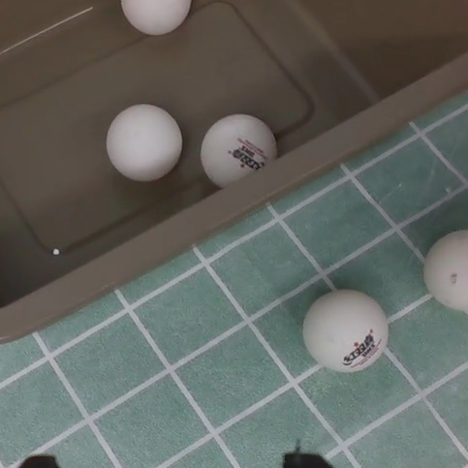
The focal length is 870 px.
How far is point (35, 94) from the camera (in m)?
0.51
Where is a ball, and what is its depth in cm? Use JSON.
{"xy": [347, 321], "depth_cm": 40.9}
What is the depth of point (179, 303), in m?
0.46
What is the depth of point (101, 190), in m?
0.48
